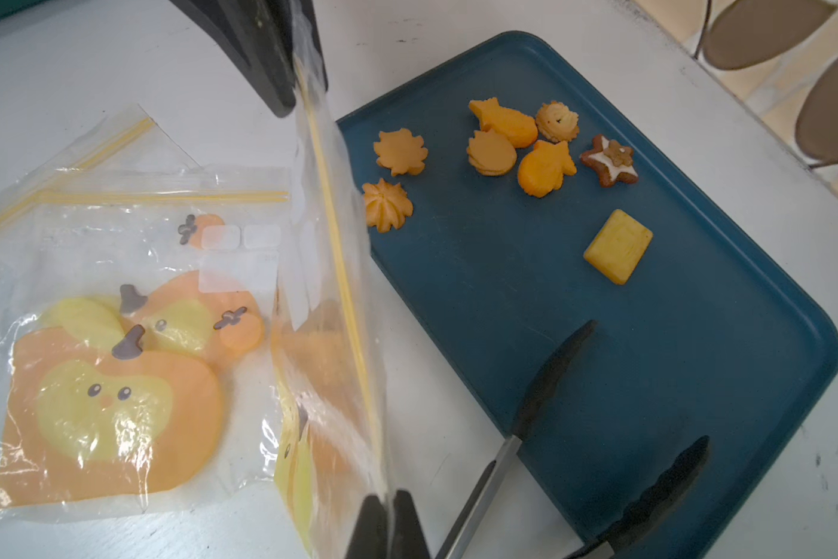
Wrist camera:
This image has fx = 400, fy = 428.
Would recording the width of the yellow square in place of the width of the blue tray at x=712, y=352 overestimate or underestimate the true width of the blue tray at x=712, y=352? Underestimate
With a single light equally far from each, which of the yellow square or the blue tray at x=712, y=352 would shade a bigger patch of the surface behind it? The blue tray
